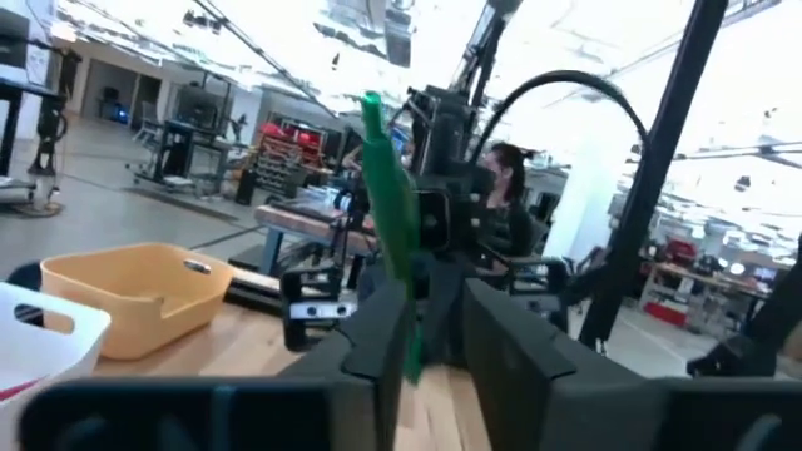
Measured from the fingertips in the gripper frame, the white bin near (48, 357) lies thirteen inches to the left, seven inches down and eight inches forward.
